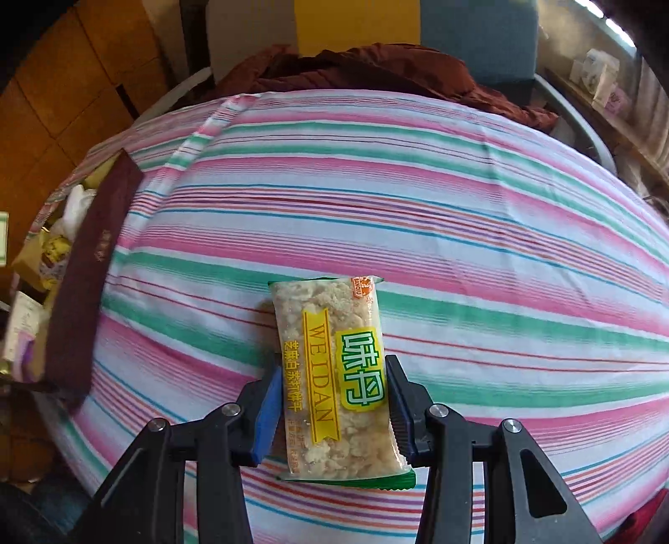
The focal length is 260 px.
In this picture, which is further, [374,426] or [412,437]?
[374,426]

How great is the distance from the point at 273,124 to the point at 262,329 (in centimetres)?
22.8

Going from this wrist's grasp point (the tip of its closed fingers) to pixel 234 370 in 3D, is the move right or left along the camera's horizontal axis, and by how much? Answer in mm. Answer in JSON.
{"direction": "left", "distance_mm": 56}

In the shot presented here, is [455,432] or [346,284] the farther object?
[346,284]

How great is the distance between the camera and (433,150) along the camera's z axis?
0.20 metres

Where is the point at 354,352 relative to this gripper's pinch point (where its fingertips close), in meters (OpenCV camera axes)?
(0.008, -0.011, -0.022)

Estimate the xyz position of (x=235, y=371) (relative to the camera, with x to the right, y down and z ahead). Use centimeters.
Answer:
(-5.4, 4.4, 13.2)

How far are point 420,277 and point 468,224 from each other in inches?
2.35

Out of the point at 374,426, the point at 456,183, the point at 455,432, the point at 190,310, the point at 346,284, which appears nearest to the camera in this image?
the point at 455,432

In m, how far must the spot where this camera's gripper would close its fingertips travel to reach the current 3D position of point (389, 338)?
0.03

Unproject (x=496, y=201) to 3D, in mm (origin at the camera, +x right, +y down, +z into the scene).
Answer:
(131, -73, 167)

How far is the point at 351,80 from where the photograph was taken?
12.28 inches

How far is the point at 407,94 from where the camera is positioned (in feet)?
0.82

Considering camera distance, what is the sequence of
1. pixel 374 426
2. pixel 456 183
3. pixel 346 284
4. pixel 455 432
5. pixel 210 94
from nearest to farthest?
pixel 455 432, pixel 374 426, pixel 346 284, pixel 456 183, pixel 210 94

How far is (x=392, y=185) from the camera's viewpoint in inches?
7.07

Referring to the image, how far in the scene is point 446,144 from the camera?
0.650 feet

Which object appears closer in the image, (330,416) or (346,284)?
(330,416)

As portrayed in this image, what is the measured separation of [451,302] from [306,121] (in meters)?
0.23

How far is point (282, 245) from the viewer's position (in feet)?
0.54

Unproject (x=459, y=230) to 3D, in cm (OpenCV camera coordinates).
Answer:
(8.7, -4.3, 15.8)

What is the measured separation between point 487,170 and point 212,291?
0.24 m

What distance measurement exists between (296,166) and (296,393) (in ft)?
0.58

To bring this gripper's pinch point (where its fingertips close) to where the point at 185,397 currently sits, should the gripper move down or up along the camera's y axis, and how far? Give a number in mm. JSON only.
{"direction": "down", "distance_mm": 26}

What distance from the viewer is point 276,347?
0.445 feet

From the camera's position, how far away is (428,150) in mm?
196

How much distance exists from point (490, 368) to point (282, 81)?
491 millimetres

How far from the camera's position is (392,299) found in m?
0.14
